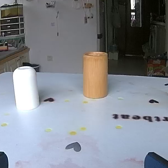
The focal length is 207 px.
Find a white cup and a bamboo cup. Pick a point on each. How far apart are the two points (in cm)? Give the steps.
White cup: at (25, 88), depth ≈ 48.0 cm
Bamboo cup: at (95, 75), depth ≈ 52.6 cm
Difference in the image plane ≈ 17.3 cm
Depth difference = 52.6 - 48.0 = 4.6 cm
Distance = sqrt(difference in the image plane^2 + depth difference^2) = sqrt(17.3^2 + 4.6^2) = 17.9 cm
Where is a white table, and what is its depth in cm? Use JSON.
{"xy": [104, 161], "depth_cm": 31.9}
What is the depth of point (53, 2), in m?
2.666
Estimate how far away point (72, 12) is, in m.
2.672
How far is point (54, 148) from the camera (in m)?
0.355
